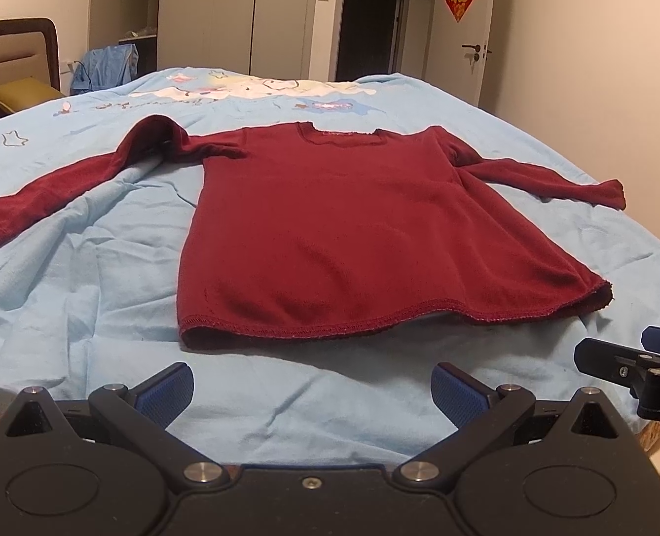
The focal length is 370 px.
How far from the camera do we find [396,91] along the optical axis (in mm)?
1386

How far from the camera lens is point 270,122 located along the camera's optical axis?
0.780 m

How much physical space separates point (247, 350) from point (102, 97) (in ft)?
4.360

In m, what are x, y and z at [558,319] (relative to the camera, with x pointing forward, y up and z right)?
(0.282, -0.044, 0.203)

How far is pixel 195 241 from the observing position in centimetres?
30.8

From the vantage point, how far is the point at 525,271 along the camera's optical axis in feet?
1.045

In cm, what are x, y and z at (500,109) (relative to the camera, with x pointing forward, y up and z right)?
(245.0, 122.8, 132.4)

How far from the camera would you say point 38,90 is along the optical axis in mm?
1296

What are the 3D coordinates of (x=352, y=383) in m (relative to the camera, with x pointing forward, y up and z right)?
(0.214, -0.069, 0.014)

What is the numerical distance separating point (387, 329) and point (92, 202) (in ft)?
1.006

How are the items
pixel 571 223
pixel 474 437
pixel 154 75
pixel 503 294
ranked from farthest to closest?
pixel 154 75 > pixel 571 223 > pixel 503 294 > pixel 474 437

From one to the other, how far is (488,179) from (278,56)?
2.786m

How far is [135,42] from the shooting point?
2548 millimetres

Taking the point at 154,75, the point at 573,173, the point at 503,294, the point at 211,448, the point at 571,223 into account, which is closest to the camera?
the point at 211,448

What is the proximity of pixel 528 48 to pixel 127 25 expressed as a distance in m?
3.408

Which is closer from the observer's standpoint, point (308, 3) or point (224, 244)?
point (224, 244)

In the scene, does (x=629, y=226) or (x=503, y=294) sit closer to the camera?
(x=503, y=294)

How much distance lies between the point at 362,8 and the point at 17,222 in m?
4.821

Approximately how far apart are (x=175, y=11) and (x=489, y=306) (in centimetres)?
337.6

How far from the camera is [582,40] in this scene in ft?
4.785

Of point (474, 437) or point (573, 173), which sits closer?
point (474, 437)

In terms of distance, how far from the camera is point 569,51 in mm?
1599

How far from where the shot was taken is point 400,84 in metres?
1.540
